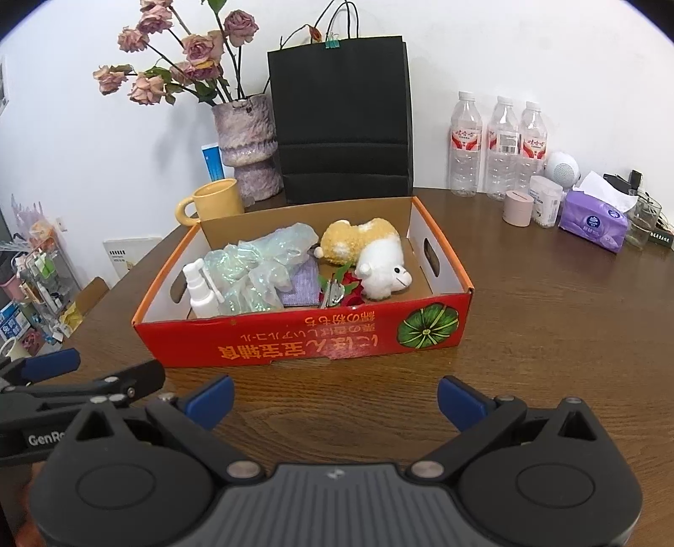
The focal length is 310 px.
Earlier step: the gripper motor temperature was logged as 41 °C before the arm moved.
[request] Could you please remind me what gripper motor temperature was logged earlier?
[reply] 41 °C
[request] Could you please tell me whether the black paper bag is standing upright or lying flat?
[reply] The black paper bag is standing upright.
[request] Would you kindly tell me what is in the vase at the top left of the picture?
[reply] Dusty pink flowers
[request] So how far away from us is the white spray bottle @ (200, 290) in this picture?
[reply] approximately 11.6 inches
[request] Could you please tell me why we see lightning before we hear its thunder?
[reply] Light travels much faster through air than sound does.
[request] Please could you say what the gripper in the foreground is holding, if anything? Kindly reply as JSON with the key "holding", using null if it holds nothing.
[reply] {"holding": null}
